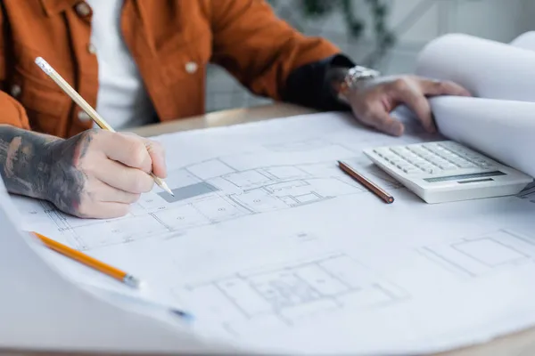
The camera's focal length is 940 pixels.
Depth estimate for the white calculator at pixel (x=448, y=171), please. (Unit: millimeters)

Approximately 971 millimeters.

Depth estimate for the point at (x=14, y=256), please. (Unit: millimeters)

Approximately 745 millimeters.

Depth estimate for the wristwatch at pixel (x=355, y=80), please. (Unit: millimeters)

Approximately 1272 millimeters.

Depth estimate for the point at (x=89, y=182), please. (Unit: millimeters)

Approximately 916 millimeters.

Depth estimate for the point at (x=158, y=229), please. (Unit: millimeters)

Approximately 888 millimeters.

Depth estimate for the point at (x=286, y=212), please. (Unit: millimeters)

Approximately 916 millimeters.

